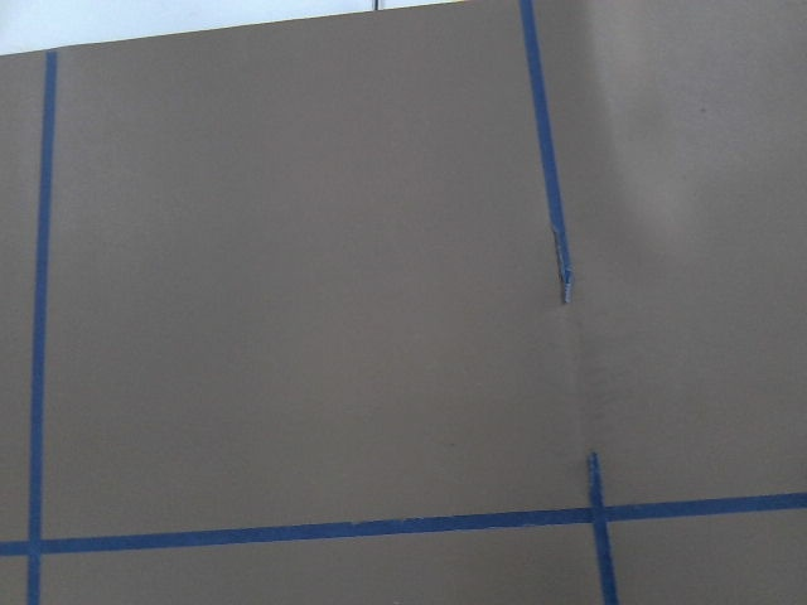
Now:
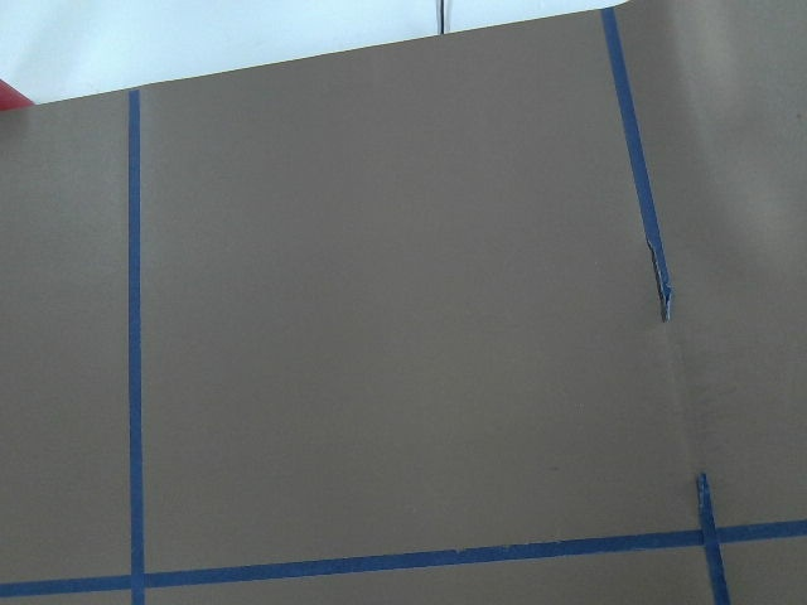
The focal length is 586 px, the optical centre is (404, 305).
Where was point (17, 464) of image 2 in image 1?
out of view
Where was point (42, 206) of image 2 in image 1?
out of view
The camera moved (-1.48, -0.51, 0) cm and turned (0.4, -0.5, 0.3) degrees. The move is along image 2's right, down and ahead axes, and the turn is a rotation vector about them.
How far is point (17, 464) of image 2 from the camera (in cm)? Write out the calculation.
Match in image 1: out of view, so can't triangulate
Depth ≈ 46.1 cm
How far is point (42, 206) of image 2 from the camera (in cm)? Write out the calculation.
Match in image 1: out of view, so can't triangulate
Depth ≈ 50.3 cm
